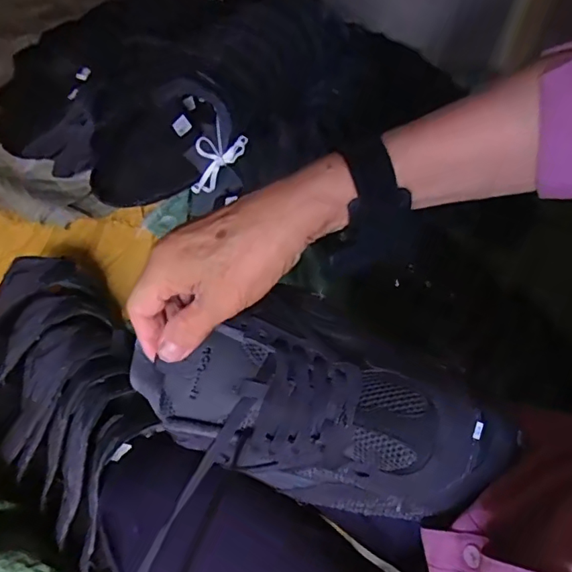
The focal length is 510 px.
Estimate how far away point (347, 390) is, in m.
0.31
